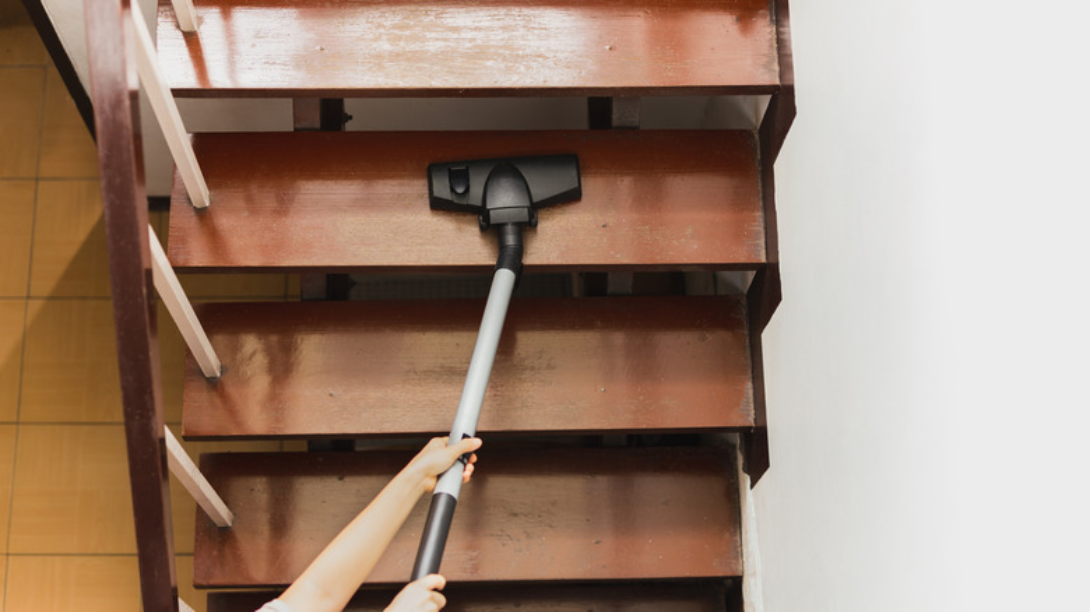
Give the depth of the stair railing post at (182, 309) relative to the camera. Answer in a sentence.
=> Relative to the camera, the stair railing post at (182, 309) sits at a depth of 2.38 m.
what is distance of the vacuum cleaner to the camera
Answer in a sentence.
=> The vacuum cleaner lies at roughly 2.59 m from the camera.
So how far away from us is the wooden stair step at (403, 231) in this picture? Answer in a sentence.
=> The wooden stair step at (403, 231) lies at roughly 2.64 m from the camera.
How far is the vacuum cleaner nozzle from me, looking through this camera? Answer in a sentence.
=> The estimated depth of the vacuum cleaner nozzle from the camera is 2.61 m.
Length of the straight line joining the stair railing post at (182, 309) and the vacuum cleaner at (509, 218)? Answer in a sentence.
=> The direct distance between the stair railing post at (182, 309) and the vacuum cleaner at (509, 218) works out to 0.57 m.
